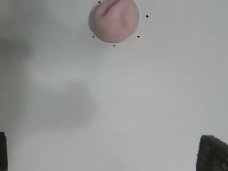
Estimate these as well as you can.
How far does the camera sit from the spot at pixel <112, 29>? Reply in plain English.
The estimated depth of the spot at pixel <112, 29> from the camera is 367 mm.
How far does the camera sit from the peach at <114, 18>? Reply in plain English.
The estimated depth of the peach at <114, 18> from the camera is 362 mm.
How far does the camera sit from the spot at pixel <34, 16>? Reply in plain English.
The estimated depth of the spot at pixel <34, 16> from the camera is 408 mm.
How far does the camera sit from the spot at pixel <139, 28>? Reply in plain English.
The estimated depth of the spot at pixel <139, 28> from the camera is 402 mm.
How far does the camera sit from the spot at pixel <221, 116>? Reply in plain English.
The estimated depth of the spot at pixel <221, 116> from the camera is 367 mm.
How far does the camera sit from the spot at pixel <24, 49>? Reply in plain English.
The estimated depth of the spot at pixel <24, 49> from the camera is 392 mm.
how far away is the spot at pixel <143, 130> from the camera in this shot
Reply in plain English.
Looking through the camera, the spot at pixel <143, 130> is about 361 mm away.
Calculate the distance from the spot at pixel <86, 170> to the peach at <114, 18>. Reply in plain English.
The distance of the spot at pixel <86, 170> from the peach at <114, 18> is about 209 mm.
